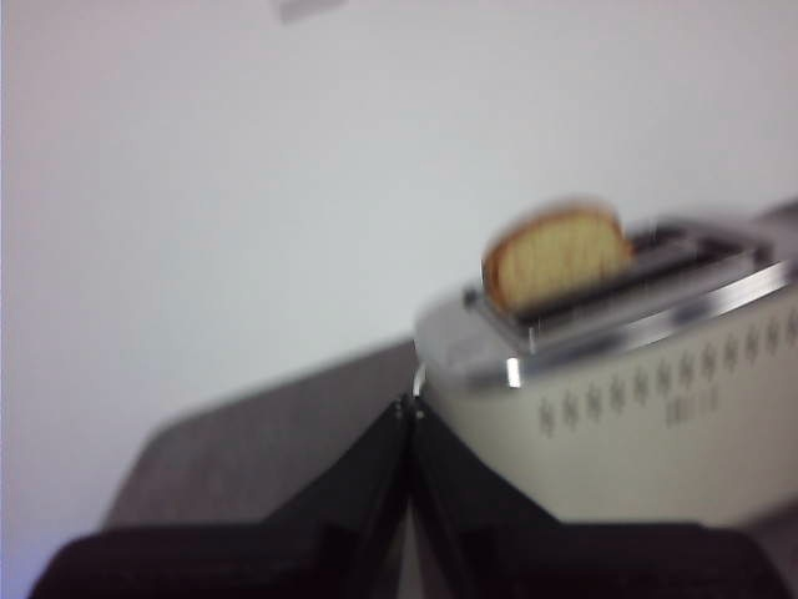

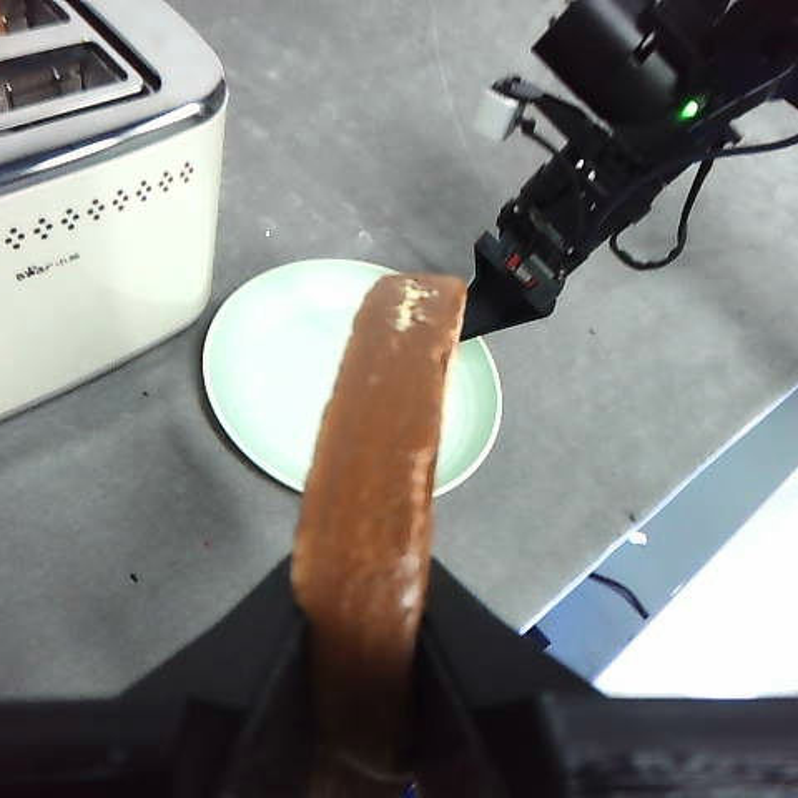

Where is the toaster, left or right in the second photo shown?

left

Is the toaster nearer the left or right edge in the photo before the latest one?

right

